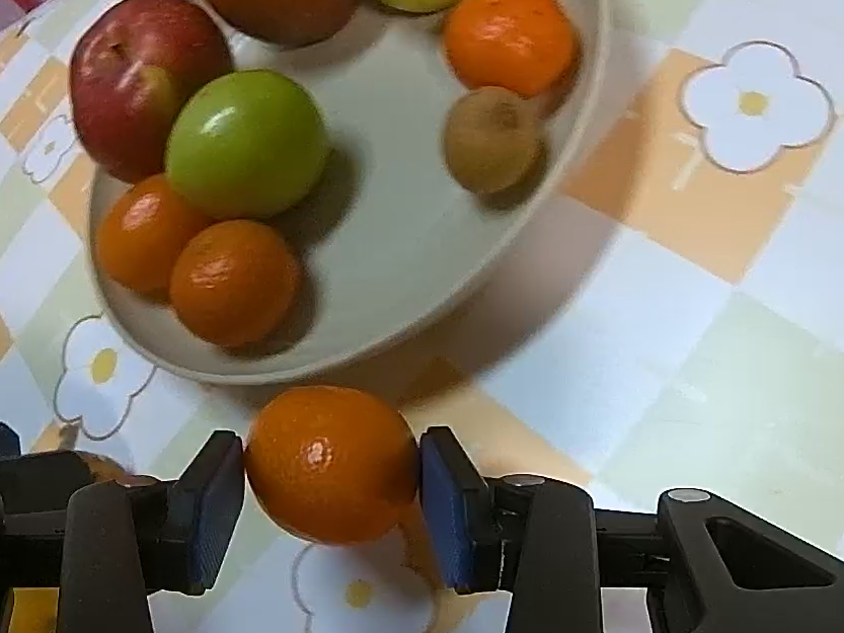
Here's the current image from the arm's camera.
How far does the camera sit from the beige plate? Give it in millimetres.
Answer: Approximately 219 mm
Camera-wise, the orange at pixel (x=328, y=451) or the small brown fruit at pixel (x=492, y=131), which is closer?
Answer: The orange
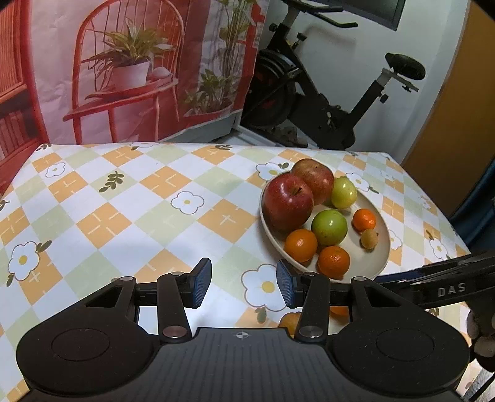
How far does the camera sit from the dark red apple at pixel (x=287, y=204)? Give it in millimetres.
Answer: Approximately 253 mm
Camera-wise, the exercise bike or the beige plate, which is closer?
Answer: The beige plate
